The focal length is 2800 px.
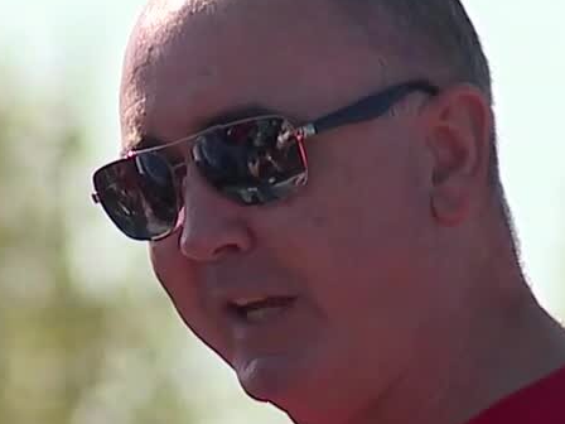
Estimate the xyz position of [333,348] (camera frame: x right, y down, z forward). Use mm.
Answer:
(59, 157, 3230)

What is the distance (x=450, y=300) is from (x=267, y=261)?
0.22 m

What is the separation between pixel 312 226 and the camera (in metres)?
3.21

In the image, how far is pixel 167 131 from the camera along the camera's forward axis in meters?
3.30

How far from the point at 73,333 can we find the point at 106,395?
40 centimetres

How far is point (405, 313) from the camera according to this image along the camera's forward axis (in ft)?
10.7

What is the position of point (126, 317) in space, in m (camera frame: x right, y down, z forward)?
(-0.88, 0.59, 15.78)

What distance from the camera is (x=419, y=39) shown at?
3.31 metres

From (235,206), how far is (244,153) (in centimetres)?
7

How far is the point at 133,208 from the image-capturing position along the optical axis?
3.40 meters

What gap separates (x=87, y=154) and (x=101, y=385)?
5.41 feet

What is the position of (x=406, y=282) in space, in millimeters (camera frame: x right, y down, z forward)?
(143, 81, 3239)

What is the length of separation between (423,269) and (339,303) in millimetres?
108

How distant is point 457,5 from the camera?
340cm

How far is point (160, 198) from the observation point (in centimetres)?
335

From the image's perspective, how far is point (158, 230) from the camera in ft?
11.1

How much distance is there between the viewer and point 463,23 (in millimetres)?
3396

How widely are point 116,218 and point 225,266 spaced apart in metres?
0.24
